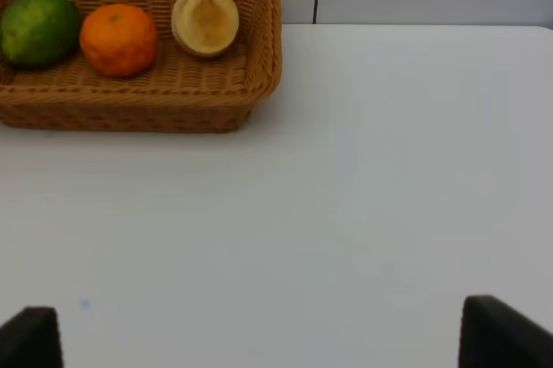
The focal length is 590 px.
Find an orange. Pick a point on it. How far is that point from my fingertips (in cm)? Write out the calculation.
Where the fingertips would meet: pixel (256, 328), depth ≈ 12.0 cm
Orange: pixel (118, 35), depth ≈ 60.8 cm
Forward = object depth - fingertip depth = 60.8 - 12.0 = 48.8 cm
Right of the fingertips ≈ -13.1 cm
Down from the fingertips ≈ -17.9 cm
Distance = √(forward² + right² + down²) = √(48.8² + (-13.1)² + (-17.9)²) = 53.6 cm
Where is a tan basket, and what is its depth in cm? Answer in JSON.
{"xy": [189, 93], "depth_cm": 54.4}
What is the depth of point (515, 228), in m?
0.513
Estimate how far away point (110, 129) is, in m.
0.594
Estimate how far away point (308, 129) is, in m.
0.600
